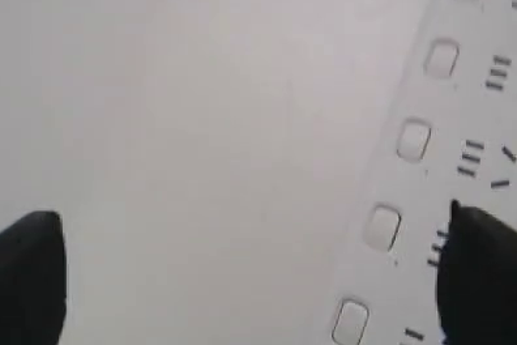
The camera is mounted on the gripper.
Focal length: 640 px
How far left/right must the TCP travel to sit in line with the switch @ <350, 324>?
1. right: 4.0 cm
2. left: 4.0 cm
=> 1.
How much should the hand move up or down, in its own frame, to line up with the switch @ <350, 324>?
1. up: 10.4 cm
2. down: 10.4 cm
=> 2.
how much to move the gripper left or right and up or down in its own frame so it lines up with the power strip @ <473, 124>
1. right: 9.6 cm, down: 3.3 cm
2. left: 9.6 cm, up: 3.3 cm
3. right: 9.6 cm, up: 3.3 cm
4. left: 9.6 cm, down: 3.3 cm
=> 1.
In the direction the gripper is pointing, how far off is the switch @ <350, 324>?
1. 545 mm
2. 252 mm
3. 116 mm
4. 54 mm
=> 3.
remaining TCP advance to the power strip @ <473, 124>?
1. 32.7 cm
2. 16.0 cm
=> 2.
